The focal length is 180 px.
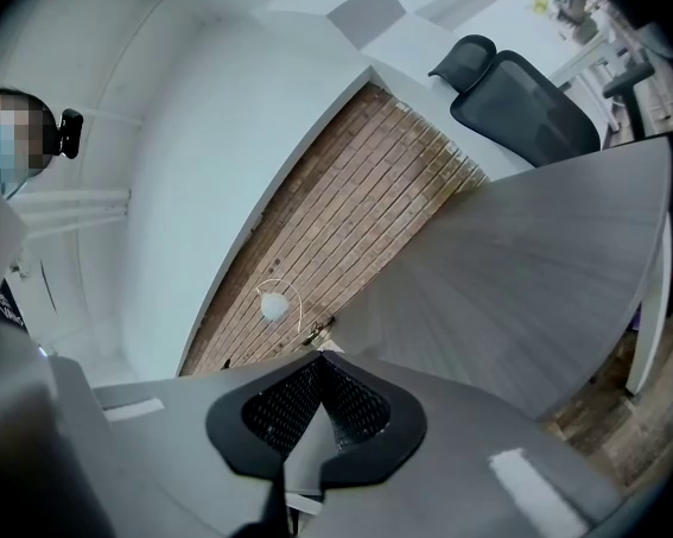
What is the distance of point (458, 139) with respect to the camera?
600mm

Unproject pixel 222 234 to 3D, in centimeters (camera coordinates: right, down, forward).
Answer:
(-60.3, -18.2, 83.5)

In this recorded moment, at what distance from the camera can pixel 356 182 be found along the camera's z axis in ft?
2.575

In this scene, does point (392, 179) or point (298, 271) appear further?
point (298, 271)

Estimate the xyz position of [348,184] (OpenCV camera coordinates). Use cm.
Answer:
(5.9, -39.6, 79.4)

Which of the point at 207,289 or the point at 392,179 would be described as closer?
the point at 392,179

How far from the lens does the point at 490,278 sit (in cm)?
23.8

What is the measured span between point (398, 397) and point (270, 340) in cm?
122.6

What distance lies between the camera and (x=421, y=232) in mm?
734

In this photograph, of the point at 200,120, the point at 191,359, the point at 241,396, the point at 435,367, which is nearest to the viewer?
the point at 241,396

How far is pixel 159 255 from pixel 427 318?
1.649 meters

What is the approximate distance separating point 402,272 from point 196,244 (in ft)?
3.644

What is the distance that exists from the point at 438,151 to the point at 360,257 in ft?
2.054

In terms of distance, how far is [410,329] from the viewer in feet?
1.107

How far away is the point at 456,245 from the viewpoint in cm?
40.7

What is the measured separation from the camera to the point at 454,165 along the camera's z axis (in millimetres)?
677

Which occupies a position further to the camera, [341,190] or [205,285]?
[205,285]

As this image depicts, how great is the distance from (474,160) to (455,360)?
0.898m

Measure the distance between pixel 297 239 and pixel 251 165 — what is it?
0.432m

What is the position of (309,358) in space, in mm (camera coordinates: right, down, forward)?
(-16, 53, 99)

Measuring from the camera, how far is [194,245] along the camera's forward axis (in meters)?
0.891

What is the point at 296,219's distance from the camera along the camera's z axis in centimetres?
88.2

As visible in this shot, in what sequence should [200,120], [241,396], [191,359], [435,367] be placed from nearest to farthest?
[241,396] < [435,367] < [200,120] < [191,359]
